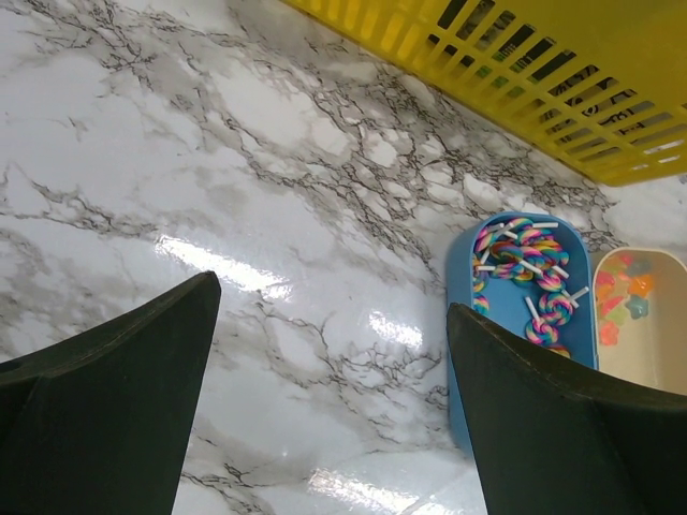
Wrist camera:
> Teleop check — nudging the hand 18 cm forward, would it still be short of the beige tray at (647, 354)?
No.
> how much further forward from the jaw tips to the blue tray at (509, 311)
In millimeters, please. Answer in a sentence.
Only counting the approach direction, the blue tray at (509, 311) is forward of the fingertip plane by 105 mm.
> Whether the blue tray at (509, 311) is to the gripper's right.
Yes.
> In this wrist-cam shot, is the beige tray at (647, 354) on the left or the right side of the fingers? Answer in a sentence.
The beige tray at (647, 354) is positioned to the gripper's right.
